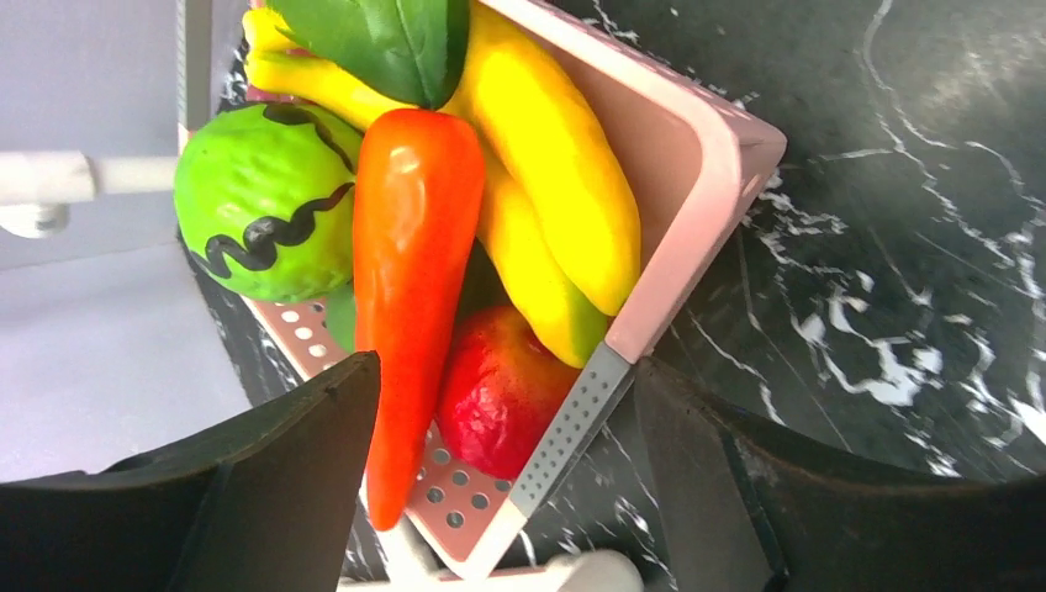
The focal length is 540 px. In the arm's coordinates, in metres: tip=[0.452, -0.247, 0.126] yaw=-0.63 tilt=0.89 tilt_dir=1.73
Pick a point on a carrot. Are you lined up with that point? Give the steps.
Carrot: at (413, 284)
Where the gripper would land, going straight down: (582, 329)
Offset right in the picture ~ -0.045 m
Offset up in the picture ~ 0.014 m
Picture right, in the arm's axes = (cos(yaw), sin(yaw)) = (cos(-0.63), sin(-0.63)) = (0.808, -0.589)
Picture up, in the arm's axes = (-sin(yaw), cos(yaw)) = (0.589, 0.808)
Move = offset right * picture right + offset up * picture up = -0.045 * (0.808, -0.589) + 0.014 * (0.589, 0.808) = (-0.028, 0.038) m
Goal = tip + move = (0.452, -0.247) + (-0.028, 0.038) = (0.424, -0.209) m
Length of the move = sqrt((-0.028)**2 + 0.038**2) = 0.047 m
Lined up (within 0.02 m)? 0.047 >= 0.02, so no
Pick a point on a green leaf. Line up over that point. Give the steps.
Green leaf: at (384, 42)
Where the gripper would land, going straight down: (582, 329)
Offset right in the picture ~ -0.054 m
Offset up in the picture ~ 0.089 m
Picture right, in the arm's axes = (cos(yaw), sin(yaw)) = (cos(-0.63), sin(-0.63)) = (0.808, -0.589)
Picture up, in the arm's axes = (-sin(yaw), cos(yaw)) = (0.589, 0.808)
Move = offset right * picture right + offset up * picture up = -0.054 * (0.808, -0.589) + 0.089 * (0.589, 0.808) = (0.009, 0.104) m
Goal = tip + move = (0.452, -0.247) + (0.009, 0.104) = (0.461, -0.143) m
Length of the move = sqrt(0.009**2 + 0.104**2) = 0.104 m
Lined up before moving (within 0.02 m)? 0.104 >= 0.02, so no
